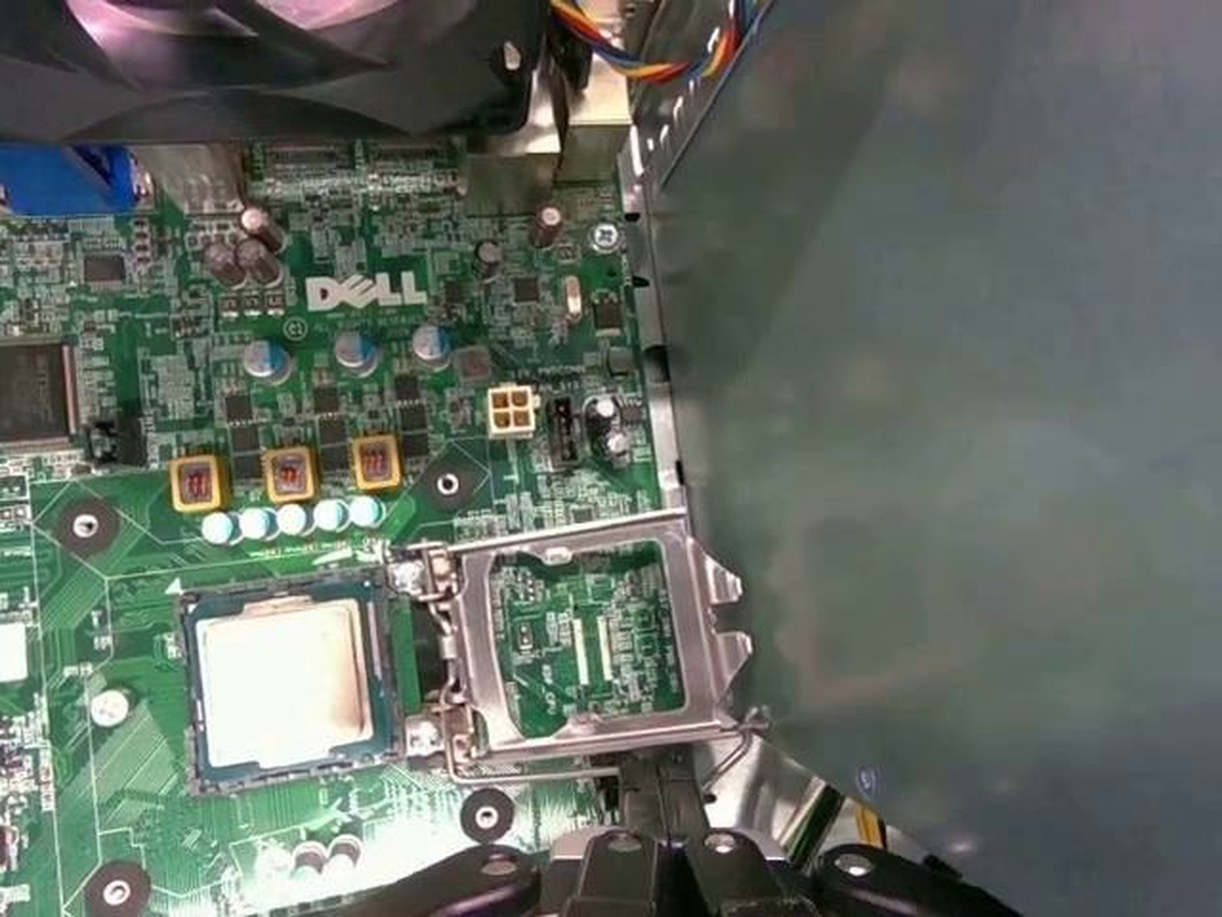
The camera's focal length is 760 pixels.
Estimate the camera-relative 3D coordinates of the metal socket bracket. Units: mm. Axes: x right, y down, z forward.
(19, 24, 158)
